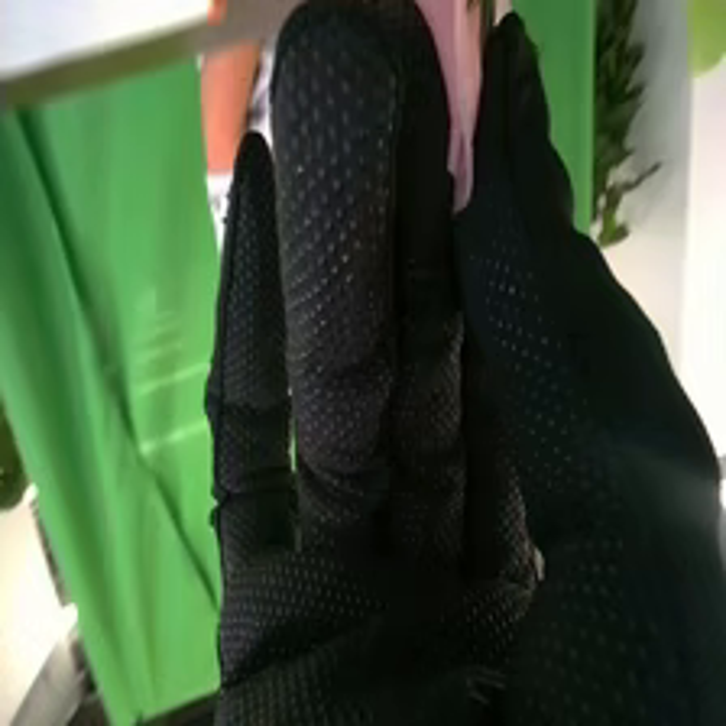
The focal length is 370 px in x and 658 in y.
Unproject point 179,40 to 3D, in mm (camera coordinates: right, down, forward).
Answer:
(-121, -116, 235)

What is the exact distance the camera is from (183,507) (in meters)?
1.20

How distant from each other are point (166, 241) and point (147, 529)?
1.912ft

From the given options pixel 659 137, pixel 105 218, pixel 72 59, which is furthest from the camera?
pixel 659 137

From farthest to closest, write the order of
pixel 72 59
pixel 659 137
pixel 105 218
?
pixel 659 137 → pixel 105 218 → pixel 72 59

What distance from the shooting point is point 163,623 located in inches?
48.34

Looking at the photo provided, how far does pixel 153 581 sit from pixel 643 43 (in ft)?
9.21

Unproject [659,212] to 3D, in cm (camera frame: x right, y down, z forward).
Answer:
(169.0, -48.1, 209.3)

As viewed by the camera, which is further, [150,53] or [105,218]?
[105,218]

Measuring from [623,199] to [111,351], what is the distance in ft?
8.64

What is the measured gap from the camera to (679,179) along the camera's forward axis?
201.0 cm

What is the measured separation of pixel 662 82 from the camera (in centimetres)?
201.3

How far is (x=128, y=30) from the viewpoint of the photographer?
8.08 inches

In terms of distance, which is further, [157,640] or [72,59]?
[157,640]

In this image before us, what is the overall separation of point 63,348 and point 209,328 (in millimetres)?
438

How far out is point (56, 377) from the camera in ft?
3.44

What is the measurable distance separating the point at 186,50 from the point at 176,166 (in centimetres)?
79.8

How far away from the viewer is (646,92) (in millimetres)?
2068

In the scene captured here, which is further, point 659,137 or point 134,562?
point 659,137

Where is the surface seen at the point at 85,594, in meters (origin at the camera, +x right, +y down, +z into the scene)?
(-0.942, 0.443, 1.218)

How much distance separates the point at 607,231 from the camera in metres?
2.31

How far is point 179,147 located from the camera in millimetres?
931

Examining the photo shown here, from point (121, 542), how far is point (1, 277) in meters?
0.55
